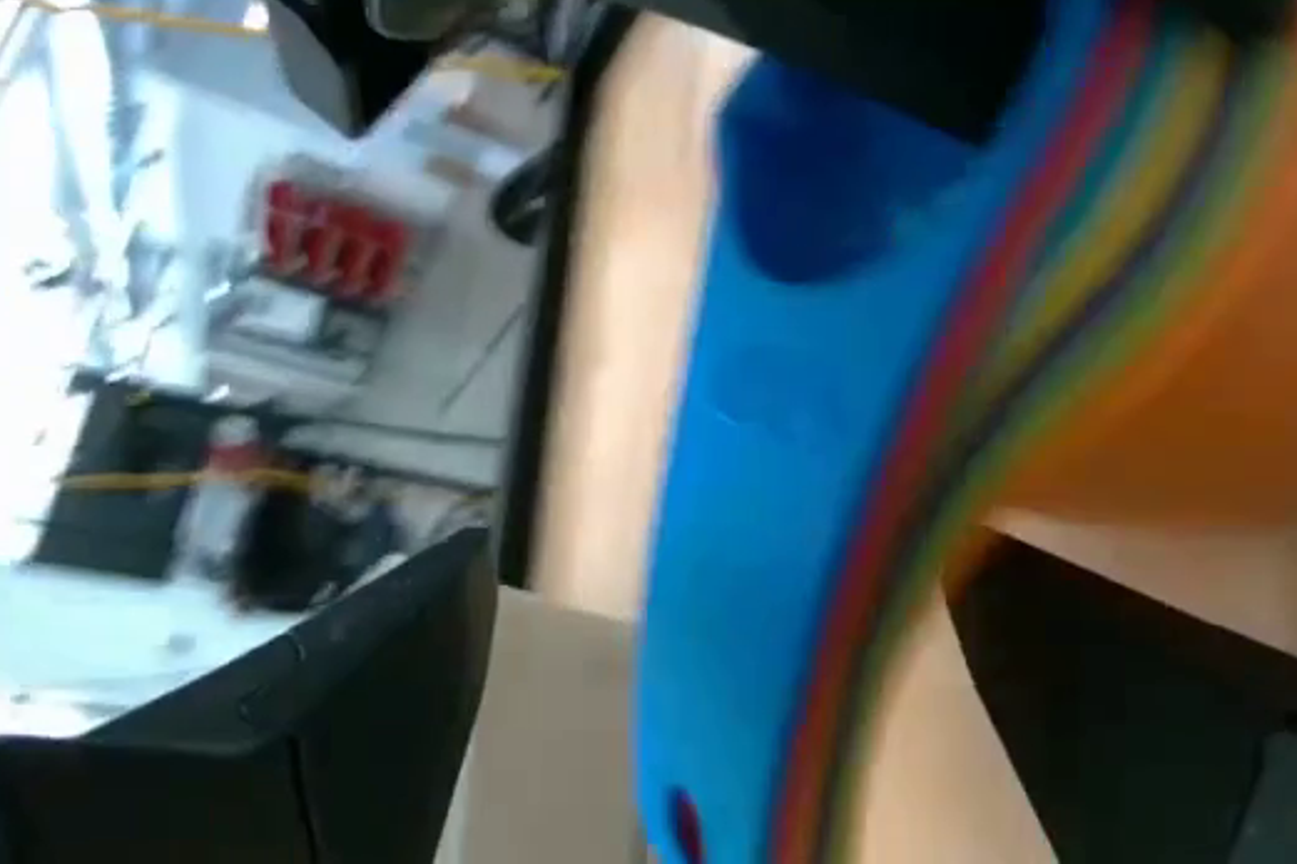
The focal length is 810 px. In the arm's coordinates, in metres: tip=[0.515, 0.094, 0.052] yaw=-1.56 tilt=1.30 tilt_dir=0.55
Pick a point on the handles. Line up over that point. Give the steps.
Handles: at (850, 516)
Where the gripper would land: (728, 564)
Gap right in the picture ≈ 0.028 m
Gap up in the picture ≈ -0.006 m, ignoring height (the point only appears above the landing spot because of the viewpoint)
Picture right, in the arm's axes = (cos(yaw), sin(yaw)) = (cos(-1.56), sin(-1.56)) = (0.011, -1.000)
Picture up, in the arm's axes = (-sin(yaw), cos(yaw)) = (1.000, 0.011)
Move = gap right × picture right + gap up × picture up = 0.028 × (0.011, -1.000) + (-0.006) × (1.000, 0.011) = (-0.006, -0.028) m
New position = tip + move = (0.515, 0.094) + (-0.006, -0.028) = (0.509, 0.066) m
Distance to move = √((-0.006)² + (-0.028)²) = 0.029 m
Lined up to begin with (within 0.02 m)? 0.029 ≥ 0.02, so no
